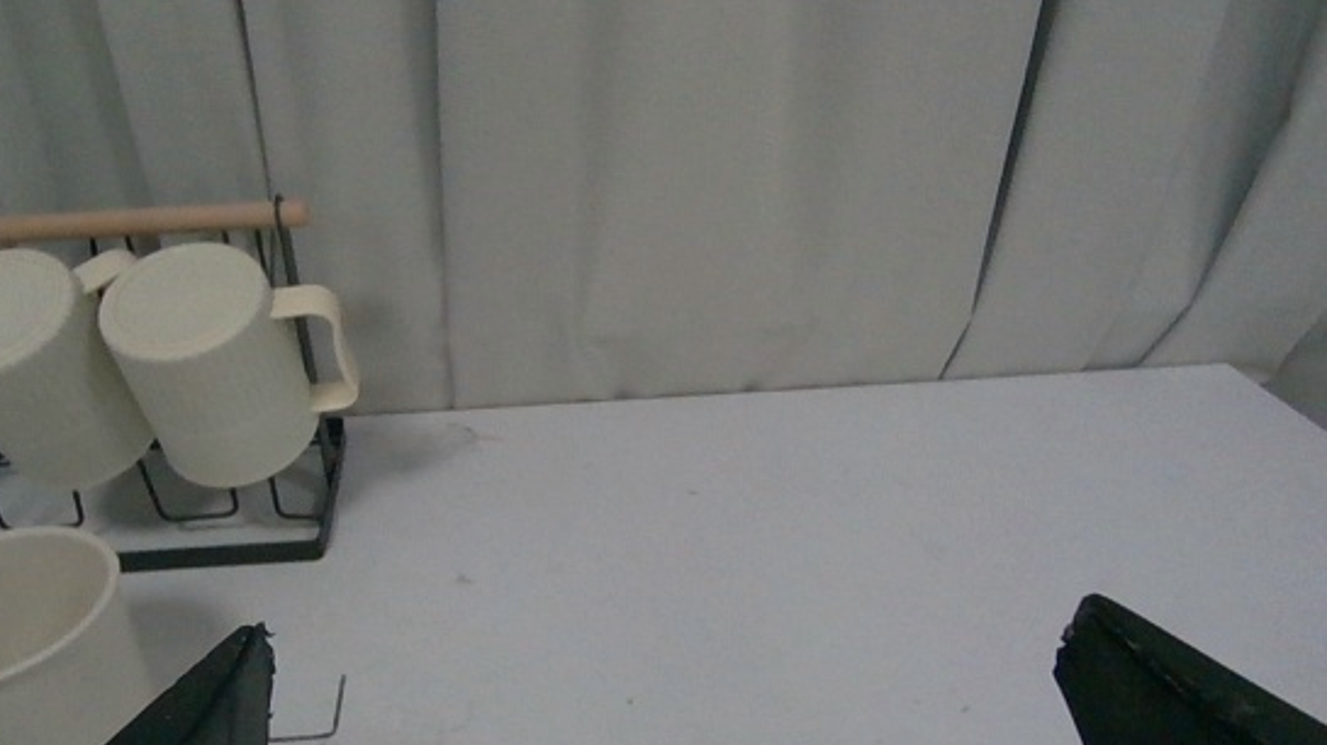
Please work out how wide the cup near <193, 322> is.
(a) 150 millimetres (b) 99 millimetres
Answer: (b) 99 millimetres
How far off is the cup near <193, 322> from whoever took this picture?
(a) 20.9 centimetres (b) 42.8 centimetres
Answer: (b) 42.8 centimetres
